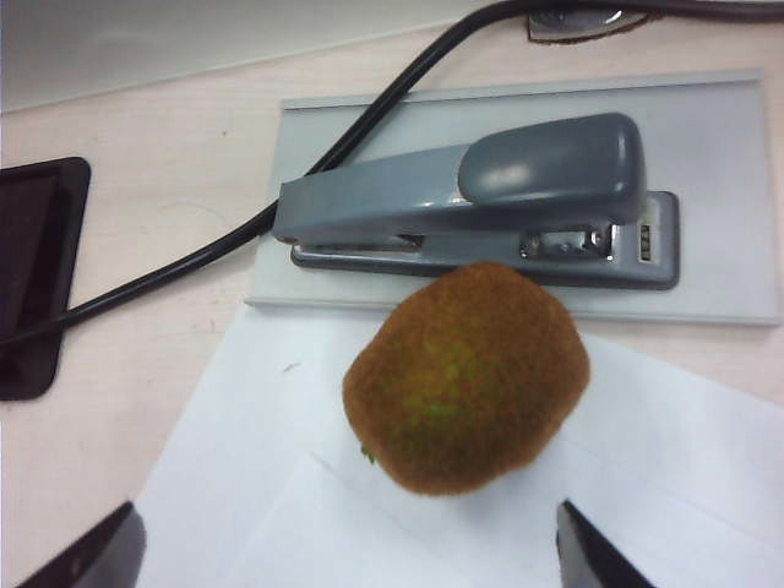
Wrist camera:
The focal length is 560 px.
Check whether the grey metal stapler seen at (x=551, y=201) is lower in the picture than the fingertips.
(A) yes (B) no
(B)
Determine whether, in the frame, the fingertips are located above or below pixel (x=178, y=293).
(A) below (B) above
(A)
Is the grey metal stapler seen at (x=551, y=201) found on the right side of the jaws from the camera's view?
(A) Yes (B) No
(A)
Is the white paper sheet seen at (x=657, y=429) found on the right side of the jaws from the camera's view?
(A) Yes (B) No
(A)
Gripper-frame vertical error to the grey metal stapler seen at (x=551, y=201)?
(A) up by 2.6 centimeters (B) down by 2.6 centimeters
(A)
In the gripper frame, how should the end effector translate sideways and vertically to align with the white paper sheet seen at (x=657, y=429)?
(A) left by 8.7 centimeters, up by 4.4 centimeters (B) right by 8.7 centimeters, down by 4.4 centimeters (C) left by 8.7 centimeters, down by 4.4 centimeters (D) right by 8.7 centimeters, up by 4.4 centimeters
(B)
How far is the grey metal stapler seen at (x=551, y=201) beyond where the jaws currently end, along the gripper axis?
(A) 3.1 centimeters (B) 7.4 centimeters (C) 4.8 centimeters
(B)
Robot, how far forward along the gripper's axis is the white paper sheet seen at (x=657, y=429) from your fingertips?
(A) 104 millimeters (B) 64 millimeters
(B)
